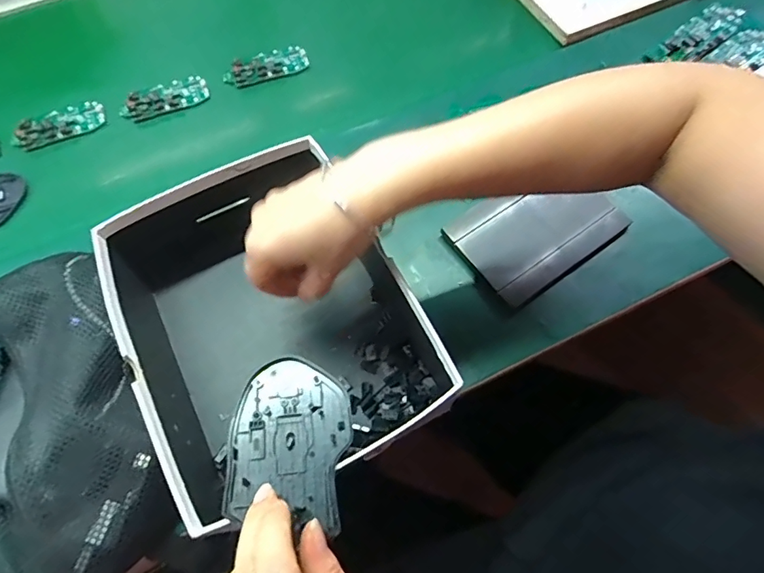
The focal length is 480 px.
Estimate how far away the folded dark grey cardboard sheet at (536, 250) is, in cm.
45.5
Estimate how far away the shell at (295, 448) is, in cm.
30.1
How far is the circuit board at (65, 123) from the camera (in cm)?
53.5
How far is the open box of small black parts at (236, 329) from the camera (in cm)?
39.3
